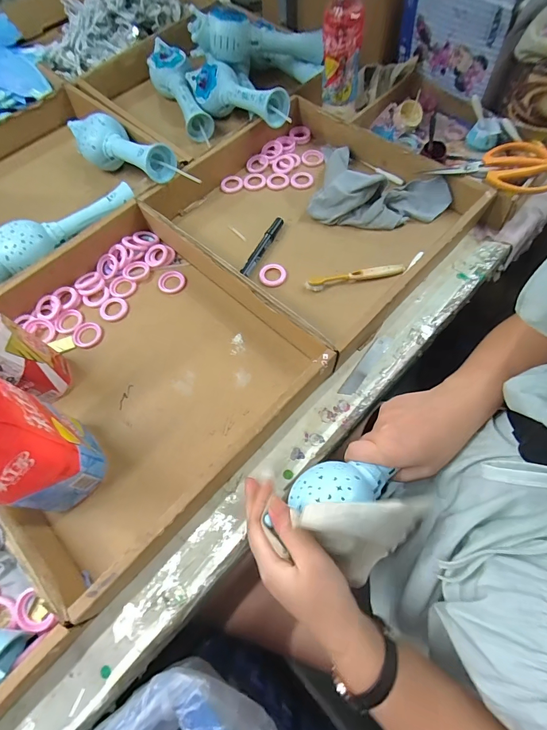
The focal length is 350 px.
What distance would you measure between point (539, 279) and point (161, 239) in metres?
0.479

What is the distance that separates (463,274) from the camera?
1.623ft

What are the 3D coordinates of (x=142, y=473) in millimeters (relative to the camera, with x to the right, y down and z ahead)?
(-145, 121, 390)

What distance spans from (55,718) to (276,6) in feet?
3.857

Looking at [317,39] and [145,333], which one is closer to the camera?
[145,333]

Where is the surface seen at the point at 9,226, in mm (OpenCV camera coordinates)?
(-352, -184, 470)

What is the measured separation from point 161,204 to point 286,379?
335 mm

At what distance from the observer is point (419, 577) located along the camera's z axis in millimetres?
324

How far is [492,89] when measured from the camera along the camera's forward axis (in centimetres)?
56.7

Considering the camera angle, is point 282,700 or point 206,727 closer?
point 206,727

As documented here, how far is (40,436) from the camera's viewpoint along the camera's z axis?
0.283 metres

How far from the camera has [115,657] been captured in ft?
1.053

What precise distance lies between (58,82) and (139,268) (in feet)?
1.483

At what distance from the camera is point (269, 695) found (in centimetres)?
47.5

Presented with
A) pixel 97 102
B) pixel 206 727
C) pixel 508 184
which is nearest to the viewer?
pixel 206 727

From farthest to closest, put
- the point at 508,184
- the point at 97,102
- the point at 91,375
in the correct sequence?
the point at 97,102 → the point at 508,184 → the point at 91,375

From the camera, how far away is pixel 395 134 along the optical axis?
59.7cm

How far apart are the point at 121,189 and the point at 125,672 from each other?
1.910 ft

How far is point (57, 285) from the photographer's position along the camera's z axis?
0.499 metres

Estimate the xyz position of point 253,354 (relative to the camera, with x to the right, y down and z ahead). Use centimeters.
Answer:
(-2.5, -1.4, 44.8)

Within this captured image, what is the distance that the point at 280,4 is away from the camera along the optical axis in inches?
28.54

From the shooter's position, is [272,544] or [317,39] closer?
[272,544]

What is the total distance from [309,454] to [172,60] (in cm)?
73.3
